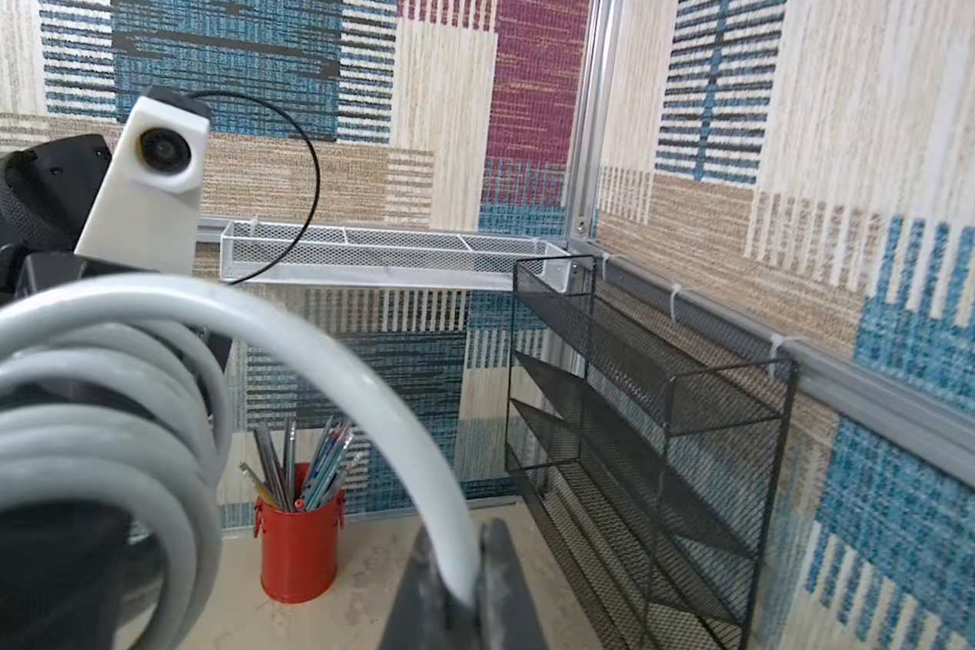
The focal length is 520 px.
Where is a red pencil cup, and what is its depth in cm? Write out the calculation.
Position in the image: (301, 538)
Endpoints: (299, 512), (299, 602)
Span in pixels = 602 - 512 = 90 px
Physical span ≈ 11.1 cm
Distance = focal length · physical span / span in pixels = 520 · 11.1 / 90 = 64.1 cm
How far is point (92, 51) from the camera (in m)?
0.60
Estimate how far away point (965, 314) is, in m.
0.34
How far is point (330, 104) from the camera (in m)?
0.68
